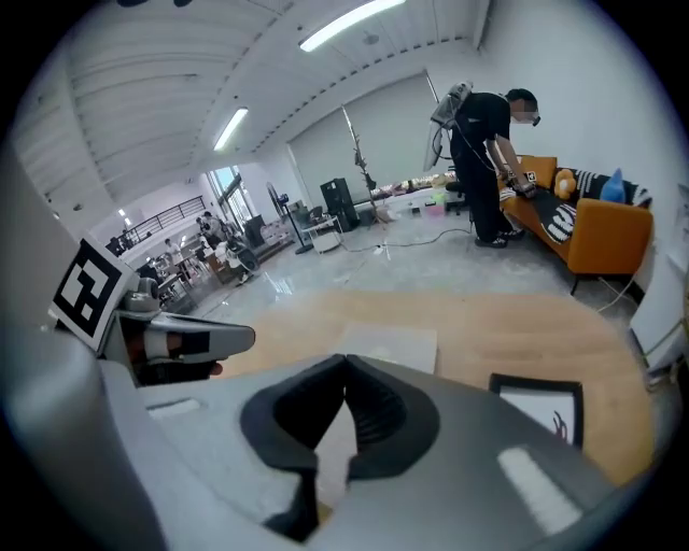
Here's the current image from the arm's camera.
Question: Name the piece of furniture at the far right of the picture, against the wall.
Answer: An orange sofa

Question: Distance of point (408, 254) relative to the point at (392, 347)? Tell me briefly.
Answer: Just about 5.1 ft.

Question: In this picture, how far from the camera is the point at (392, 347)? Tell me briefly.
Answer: Roughly 0.9 ft.

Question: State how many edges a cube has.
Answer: A cube has 12 edges.

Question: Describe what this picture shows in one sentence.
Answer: A wide-angle view over a gripper and a wooden table shows a large white room where a person wearing a backpack leans over an orange sofa.

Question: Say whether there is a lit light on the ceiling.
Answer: Yes, there is.

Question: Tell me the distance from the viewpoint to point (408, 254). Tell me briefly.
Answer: Its depth is about 5.5 ft.

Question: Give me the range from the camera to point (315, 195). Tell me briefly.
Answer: 14.0 ft, roughly.

